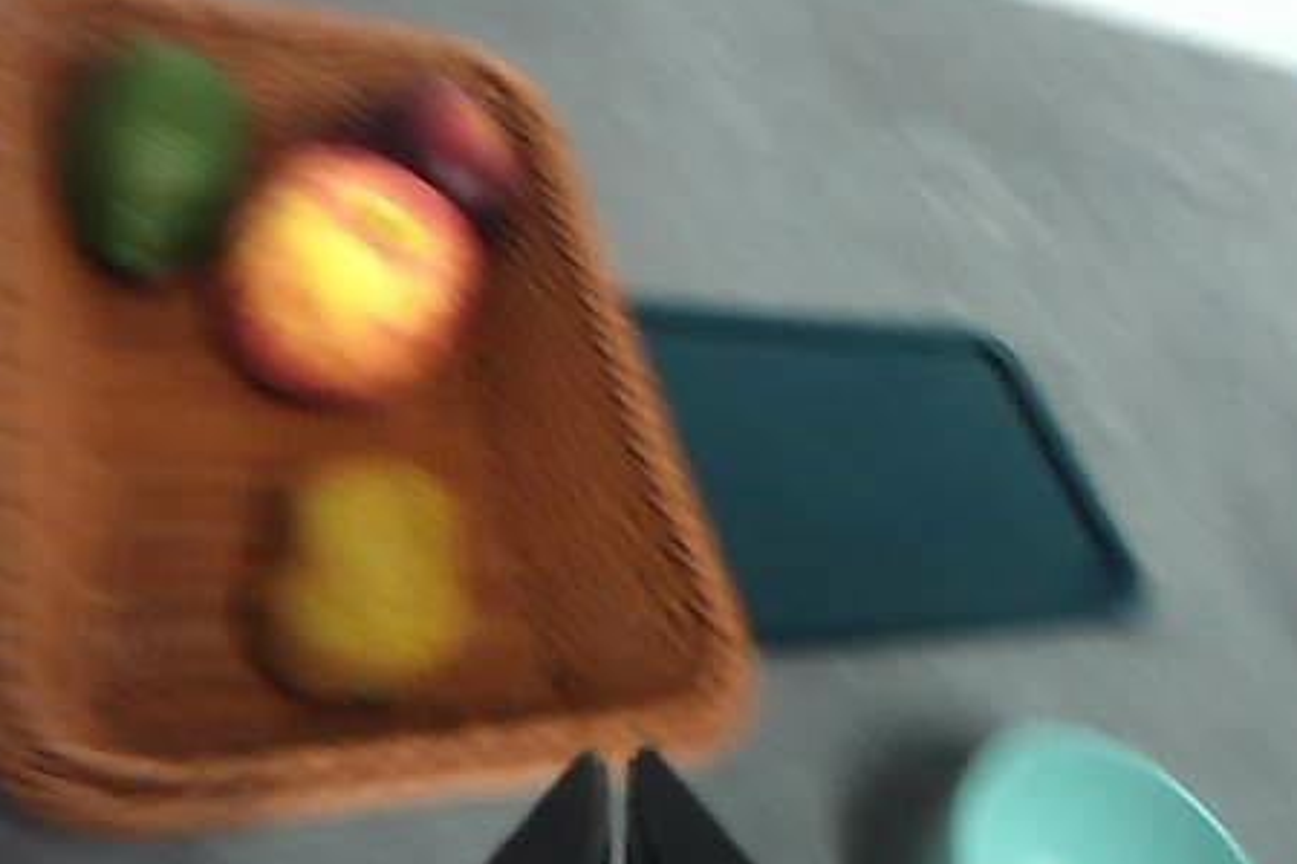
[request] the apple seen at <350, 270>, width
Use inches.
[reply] Roughly 2.8 inches.
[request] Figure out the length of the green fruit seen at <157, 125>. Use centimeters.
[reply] Roughly 7.1 centimeters.
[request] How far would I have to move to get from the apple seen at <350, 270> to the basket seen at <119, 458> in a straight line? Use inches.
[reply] Roughly 3.4 inches.
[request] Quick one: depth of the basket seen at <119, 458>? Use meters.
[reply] Roughly 0.378 meters.
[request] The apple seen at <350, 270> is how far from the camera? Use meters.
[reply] Roughly 0.374 meters.
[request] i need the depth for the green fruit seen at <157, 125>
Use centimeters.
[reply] Roughly 38.9 centimeters.
